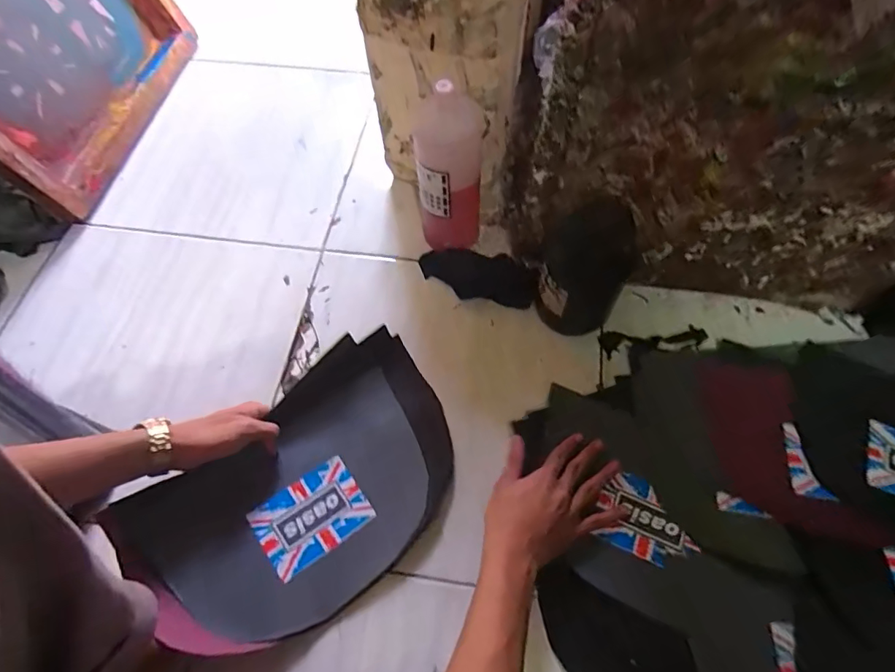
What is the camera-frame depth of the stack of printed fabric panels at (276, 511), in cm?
52.5
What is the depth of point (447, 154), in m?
0.57
